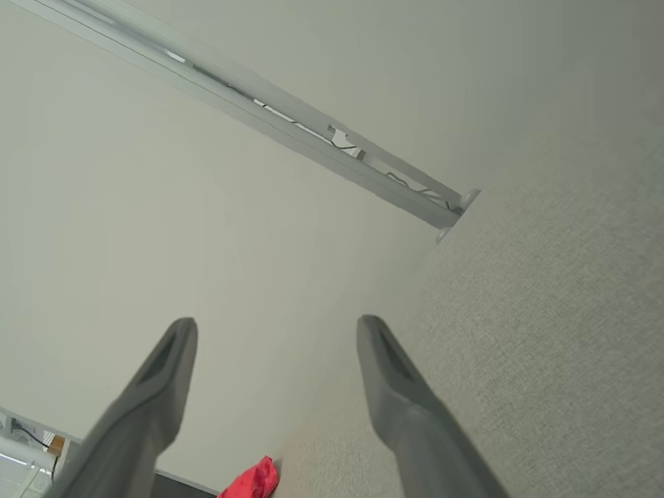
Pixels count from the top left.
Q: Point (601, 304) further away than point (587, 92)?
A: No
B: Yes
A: A
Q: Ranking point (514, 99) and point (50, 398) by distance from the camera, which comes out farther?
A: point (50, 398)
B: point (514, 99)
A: A
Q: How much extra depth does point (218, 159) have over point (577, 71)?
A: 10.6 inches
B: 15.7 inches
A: A
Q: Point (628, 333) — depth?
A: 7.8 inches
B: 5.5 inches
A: A
